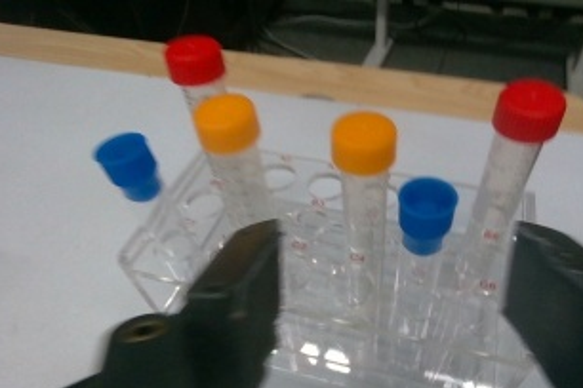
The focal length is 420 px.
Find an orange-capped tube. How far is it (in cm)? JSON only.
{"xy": [364, 130], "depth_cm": 12.7}
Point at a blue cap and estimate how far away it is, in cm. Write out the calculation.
Position in the image: (122, 155)
Opposite edges: (115, 138), (143, 200)
Apparent size = sqrt((143 - 115)^2 + (200 - 138)^2) = 68 px
Actual size ≈ 2.2 cm
Distance = focal length * actual size / apparent size = 420 * 2.2 / 68 = 13.6 cm
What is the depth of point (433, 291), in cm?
15.0
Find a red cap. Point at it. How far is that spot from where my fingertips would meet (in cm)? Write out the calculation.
Where the fingertips would meet: at (386, 251), depth ≈ 11.2 cm
Red cap: at (530, 111), depth ≈ 12.6 cm
Ahead = object depth - fingertip depth = 12.6 - 11.2 = 1.4 cm
Right of the fingertips ≈ 4.5 cm
Down from the fingertips ≈ -4.2 cm
Total distance = sqrt(ahead^2 + right^2 + down^2) = sqrt(1.4^2 + 4.5^2 + (-4.2)^2) = 6.3 cm
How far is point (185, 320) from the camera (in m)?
0.067
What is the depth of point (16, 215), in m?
0.271
